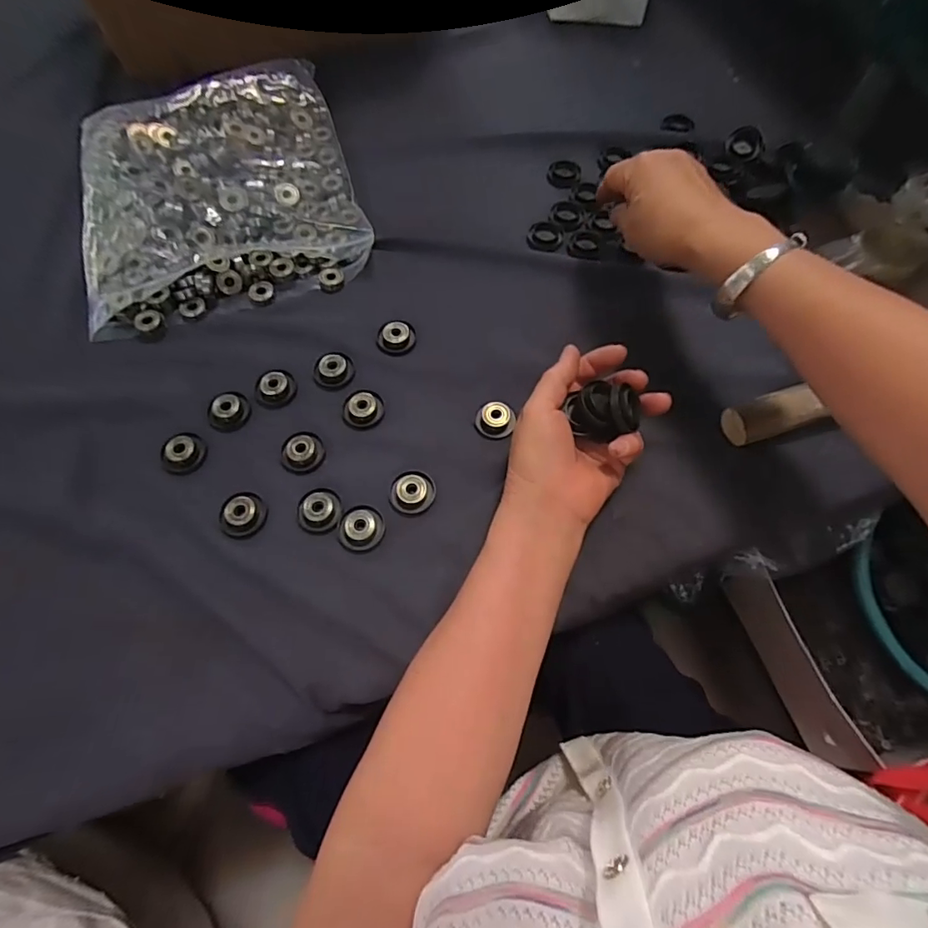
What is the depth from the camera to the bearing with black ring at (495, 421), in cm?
40.8
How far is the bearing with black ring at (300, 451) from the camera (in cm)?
39.3
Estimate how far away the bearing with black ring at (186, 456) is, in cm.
39.7
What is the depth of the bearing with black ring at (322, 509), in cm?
37.8
